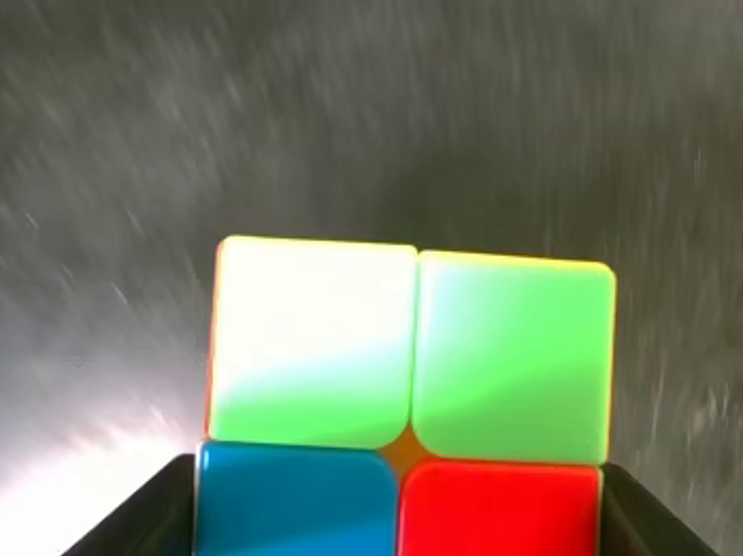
the puzzle cube grasp width: 2.4cm.
